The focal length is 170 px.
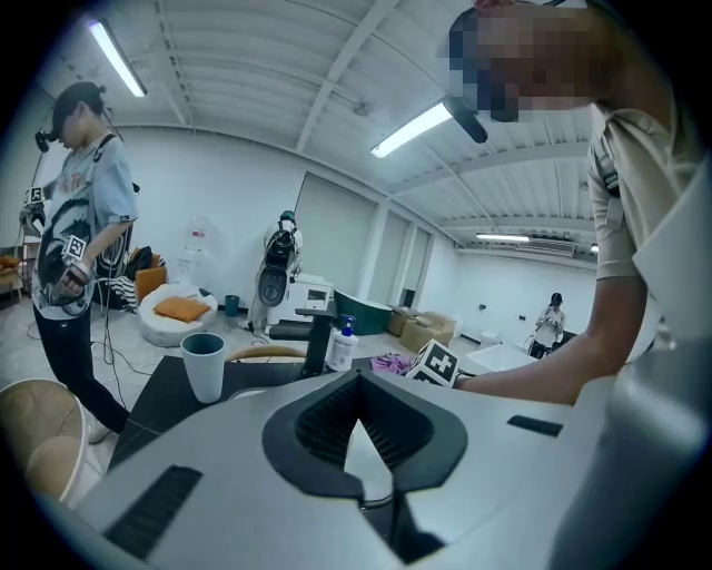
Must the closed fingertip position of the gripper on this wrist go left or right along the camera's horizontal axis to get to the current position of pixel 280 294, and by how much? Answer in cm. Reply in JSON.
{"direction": "left", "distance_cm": 84.5}

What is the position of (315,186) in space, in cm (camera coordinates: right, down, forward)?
(-69.4, -174.8, 266.7)

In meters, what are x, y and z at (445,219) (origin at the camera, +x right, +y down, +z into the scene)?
(2.249, -1.632, 3.715)

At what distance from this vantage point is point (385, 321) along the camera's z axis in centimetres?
311.6

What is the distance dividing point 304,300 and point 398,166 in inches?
101.70

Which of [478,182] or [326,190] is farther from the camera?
[326,190]

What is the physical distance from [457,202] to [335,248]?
257.5cm

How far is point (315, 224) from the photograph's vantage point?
281.7cm

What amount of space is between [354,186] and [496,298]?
4.374 metres

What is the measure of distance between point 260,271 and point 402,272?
2.983m

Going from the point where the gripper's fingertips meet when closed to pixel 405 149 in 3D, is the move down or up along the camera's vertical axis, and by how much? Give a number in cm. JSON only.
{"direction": "up", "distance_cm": 194.5}

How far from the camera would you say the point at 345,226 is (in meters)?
3.100

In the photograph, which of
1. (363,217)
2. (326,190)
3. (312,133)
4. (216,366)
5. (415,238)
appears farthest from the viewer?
(415,238)

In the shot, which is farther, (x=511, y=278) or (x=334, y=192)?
(x=511, y=278)

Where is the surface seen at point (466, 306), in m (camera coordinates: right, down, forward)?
(3.203, 0.607, 4.275)

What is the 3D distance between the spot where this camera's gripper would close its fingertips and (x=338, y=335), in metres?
0.372

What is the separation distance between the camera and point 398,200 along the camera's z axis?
3155mm

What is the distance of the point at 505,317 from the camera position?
3.324 metres

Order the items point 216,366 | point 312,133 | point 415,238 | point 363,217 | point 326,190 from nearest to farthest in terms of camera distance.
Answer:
point 216,366 → point 312,133 → point 326,190 → point 363,217 → point 415,238

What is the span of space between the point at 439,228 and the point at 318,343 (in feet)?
14.498

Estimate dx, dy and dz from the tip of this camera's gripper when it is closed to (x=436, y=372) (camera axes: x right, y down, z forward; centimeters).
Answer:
(12.2, 8.5, 12.4)

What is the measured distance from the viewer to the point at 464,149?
60.27 inches

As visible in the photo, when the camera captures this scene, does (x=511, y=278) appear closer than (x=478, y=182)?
No

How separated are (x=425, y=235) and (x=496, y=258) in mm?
2093

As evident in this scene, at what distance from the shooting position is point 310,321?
248.9 centimetres

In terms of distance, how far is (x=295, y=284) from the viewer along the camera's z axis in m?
2.256

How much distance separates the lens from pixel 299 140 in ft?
6.164
